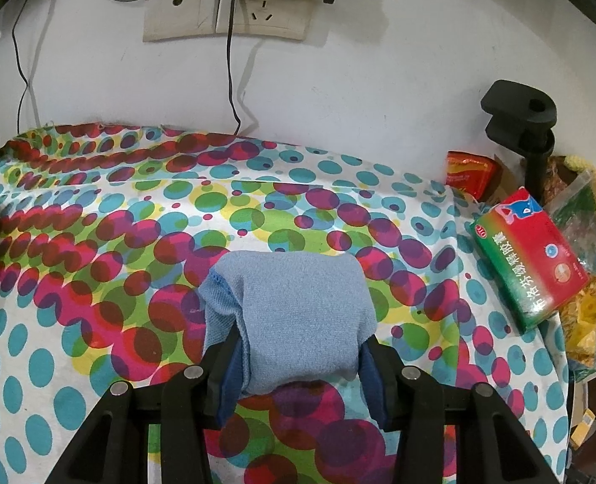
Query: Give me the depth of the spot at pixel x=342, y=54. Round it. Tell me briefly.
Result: That's 20 cm.
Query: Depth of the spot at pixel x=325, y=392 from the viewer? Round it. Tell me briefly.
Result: 11 cm from the camera.
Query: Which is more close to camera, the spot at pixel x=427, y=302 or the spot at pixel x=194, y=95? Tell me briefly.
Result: Going with the spot at pixel x=427, y=302.
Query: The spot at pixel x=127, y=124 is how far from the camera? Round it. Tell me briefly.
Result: Looks like 23 cm.
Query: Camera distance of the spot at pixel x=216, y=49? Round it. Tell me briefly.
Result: The camera is 19 cm from the spot at pixel x=216, y=49.
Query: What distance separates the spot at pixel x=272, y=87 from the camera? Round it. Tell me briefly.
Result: Its depth is about 22 cm.
